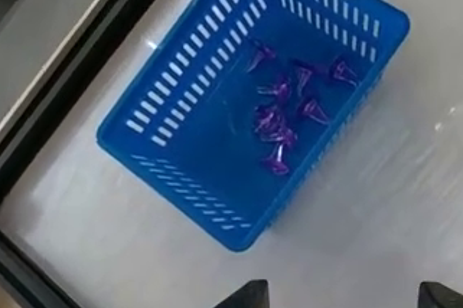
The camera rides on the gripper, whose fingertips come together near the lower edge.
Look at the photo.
Is the basket at (257, 117) left or right of the gripper, and by how much? [centimetres] Answer in a sentence.
=> The side-to-side move that centers the gripper on the basket at (257, 117) is 4.0 centimeters to the left.
Please report the distance between the lens and the basket at (257, 117). [centimetres] Answer in a sentence.
=> The distance from the camera to the basket at (257, 117) is 30.5 centimeters.
For the gripper to line up with the basket at (257, 117), what vertical move in the end effector's frame is needed? [centimetres] Answer in a sentence.
=> In the tool frame, the up-or-down offset from the tool line to the basket at (257, 117) is 1.5 centimeters up.
